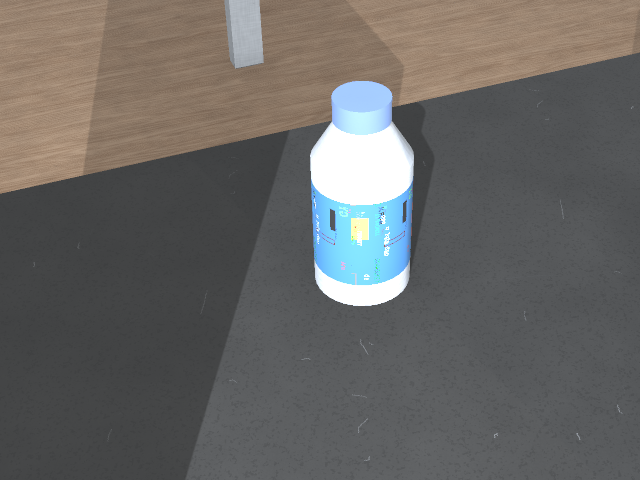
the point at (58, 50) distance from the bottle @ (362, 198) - 186.5 centimeters
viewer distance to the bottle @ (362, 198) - 49.5 centimeters
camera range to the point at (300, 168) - 64.4 centimeters
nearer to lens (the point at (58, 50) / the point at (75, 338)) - the point at (75, 338)
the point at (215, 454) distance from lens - 46.5 centimeters
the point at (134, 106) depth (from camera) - 201.7 centimeters
